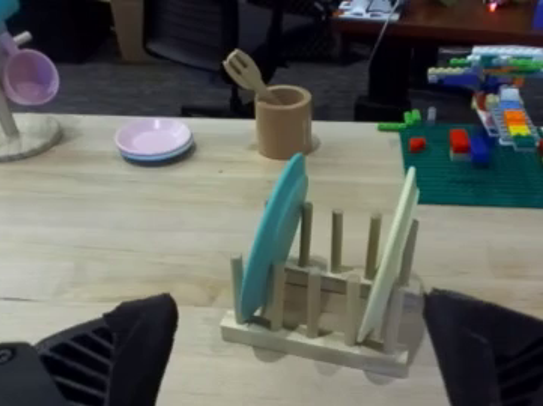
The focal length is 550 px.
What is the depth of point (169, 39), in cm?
202.7
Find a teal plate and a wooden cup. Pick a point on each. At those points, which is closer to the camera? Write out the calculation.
Teal plate: pixel (288, 196), depth ≈ 32.4 cm
Wooden cup: pixel (282, 119), depth ≈ 54.4 cm
Depths: 32.4 < 54.4
Answer: teal plate
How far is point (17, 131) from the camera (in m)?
0.599
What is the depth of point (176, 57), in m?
1.966
